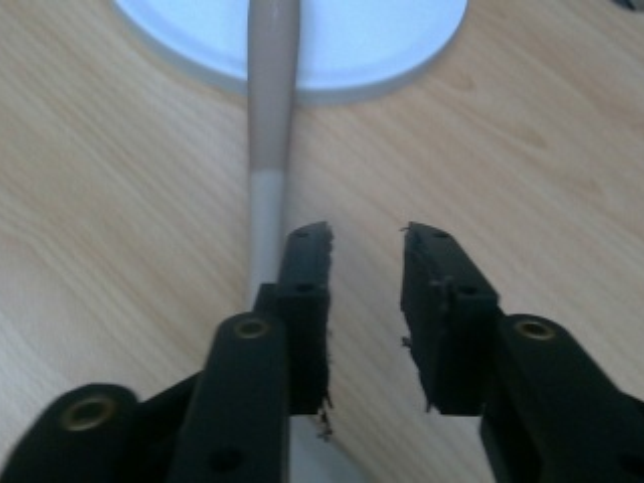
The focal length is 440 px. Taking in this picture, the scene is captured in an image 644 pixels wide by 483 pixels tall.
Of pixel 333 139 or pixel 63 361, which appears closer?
pixel 63 361

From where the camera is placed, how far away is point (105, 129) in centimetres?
19.2

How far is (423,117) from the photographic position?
226mm

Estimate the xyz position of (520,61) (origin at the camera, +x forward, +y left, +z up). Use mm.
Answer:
(255, -116, 106)

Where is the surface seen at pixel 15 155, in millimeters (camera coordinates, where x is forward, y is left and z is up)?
(181, 128, 36)

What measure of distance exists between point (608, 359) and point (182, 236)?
0.196 meters

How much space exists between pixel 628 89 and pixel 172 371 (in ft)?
0.977

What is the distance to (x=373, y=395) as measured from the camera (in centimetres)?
17.2

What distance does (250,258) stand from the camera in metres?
0.180

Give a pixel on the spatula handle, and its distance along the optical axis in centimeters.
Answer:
(268, 111), 19.0 centimeters

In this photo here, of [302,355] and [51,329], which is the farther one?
[51,329]

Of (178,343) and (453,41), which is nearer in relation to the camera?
(178,343)

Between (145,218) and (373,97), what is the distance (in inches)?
4.95

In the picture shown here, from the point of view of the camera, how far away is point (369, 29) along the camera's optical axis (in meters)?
0.227

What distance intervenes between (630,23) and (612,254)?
176 mm

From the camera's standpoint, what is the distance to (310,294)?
0.075 metres

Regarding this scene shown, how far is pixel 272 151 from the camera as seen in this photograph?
18.9 cm

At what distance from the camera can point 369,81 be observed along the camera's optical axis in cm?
21.4
